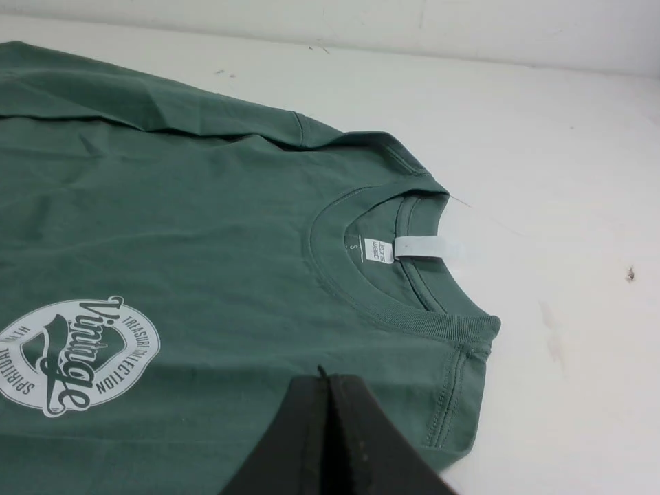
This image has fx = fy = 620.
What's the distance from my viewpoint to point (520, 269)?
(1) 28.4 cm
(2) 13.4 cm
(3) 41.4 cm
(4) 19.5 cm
3

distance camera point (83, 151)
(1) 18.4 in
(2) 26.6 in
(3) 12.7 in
1

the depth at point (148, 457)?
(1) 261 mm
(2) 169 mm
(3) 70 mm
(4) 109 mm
1

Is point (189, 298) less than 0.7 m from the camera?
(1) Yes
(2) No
1

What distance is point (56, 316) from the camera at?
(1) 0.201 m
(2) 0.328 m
2

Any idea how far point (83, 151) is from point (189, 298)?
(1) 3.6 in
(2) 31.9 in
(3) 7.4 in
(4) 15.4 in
3

